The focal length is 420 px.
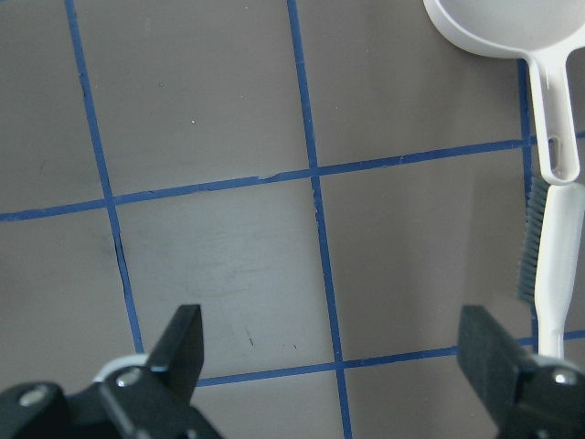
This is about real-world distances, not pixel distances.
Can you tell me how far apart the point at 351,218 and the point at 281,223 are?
81 mm

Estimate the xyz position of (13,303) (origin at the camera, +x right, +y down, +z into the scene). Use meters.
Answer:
(-0.334, 0.100, 0.496)

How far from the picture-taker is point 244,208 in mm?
483

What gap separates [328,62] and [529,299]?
350mm

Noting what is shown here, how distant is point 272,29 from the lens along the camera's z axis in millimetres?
463

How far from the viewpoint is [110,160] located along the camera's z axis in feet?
1.571

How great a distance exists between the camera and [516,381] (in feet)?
0.334

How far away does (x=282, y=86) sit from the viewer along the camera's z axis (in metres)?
0.469

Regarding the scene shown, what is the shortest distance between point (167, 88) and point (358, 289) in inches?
12.33

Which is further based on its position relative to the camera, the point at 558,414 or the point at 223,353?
the point at 223,353

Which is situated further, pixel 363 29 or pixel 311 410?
pixel 311 410

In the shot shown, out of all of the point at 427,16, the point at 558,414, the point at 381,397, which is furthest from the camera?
the point at 381,397

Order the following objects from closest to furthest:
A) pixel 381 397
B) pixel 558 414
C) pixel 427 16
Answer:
1. pixel 558 414
2. pixel 427 16
3. pixel 381 397

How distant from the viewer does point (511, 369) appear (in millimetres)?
105

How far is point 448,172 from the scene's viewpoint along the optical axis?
0.478m

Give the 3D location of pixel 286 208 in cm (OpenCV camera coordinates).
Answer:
(-1.1, -1.1, 48.3)

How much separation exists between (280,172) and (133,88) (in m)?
0.187

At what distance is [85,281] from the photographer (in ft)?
1.618

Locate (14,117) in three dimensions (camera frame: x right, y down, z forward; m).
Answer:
(-0.320, -0.114, 0.477)

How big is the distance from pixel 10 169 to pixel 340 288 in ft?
1.323

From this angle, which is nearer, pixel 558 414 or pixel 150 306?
pixel 558 414

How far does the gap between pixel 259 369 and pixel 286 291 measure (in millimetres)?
99

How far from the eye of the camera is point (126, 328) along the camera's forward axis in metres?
0.497
